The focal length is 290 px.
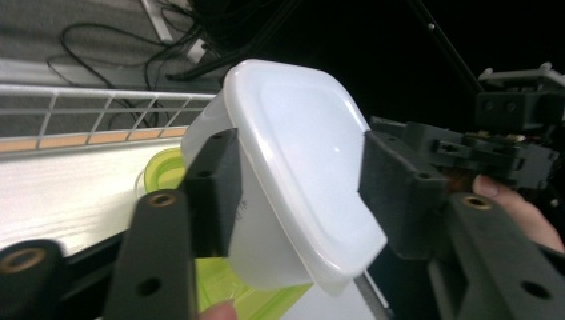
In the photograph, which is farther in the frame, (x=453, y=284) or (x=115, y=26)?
(x=115, y=26)

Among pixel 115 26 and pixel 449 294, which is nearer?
pixel 449 294

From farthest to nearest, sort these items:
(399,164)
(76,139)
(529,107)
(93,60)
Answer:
(93,60)
(529,107)
(76,139)
(399,164)

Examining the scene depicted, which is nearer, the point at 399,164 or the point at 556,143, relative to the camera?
the point at 399,164

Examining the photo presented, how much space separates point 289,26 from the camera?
4.693 feet

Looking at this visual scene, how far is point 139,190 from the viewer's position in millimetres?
193

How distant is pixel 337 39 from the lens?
51.84 inches

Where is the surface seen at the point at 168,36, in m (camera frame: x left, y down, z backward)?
(0.596, -0.645, -1.502)

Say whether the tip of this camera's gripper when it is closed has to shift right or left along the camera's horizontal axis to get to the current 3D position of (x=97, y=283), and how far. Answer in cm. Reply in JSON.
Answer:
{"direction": "left", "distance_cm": 4.6}

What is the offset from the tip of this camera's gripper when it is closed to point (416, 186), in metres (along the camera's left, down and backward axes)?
(-0.030, 0.011, 0.032)

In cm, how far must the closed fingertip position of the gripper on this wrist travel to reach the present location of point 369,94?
127.7

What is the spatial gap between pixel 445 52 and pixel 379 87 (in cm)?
27.5

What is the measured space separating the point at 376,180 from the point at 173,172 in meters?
0.12

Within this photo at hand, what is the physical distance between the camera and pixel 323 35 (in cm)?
135.2

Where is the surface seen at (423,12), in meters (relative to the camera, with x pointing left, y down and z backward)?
(-0.545, -0.573, -1.115)

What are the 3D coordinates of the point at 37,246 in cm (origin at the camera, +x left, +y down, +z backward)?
(5.2, 1.8, -6.1)

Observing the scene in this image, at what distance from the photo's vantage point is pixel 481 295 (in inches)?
2.04

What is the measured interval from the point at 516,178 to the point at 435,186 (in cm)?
16.5

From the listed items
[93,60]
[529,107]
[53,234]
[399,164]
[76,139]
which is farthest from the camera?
[93,60]

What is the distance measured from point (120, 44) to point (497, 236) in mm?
1556

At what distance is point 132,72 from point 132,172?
4.178 ft

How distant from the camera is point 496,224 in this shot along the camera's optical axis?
6.3cm

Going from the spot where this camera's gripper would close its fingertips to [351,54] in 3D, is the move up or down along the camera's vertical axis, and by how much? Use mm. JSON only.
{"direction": "up", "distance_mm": 473}

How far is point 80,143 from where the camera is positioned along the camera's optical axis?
0.585 ft

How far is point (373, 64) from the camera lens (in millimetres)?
1253

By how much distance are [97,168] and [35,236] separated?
4.9cm

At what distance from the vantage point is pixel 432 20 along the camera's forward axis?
3.629ft
